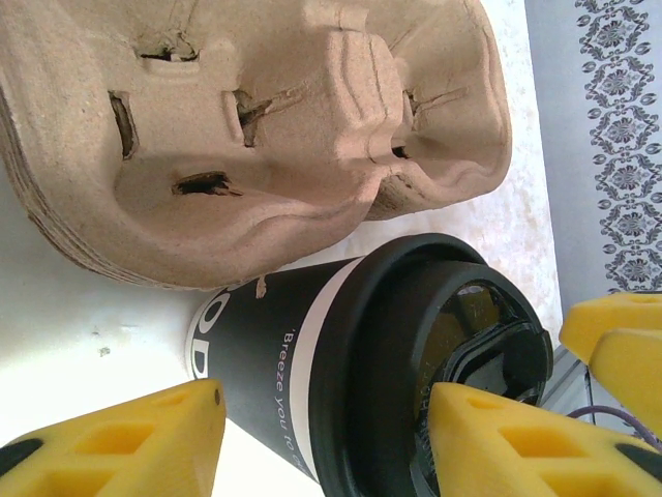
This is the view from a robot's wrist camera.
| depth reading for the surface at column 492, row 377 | 5 inches. |
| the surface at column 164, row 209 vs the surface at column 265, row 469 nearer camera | The surface at column 164, row 209. |
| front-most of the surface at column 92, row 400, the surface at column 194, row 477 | The surface at column 194, row 477. |
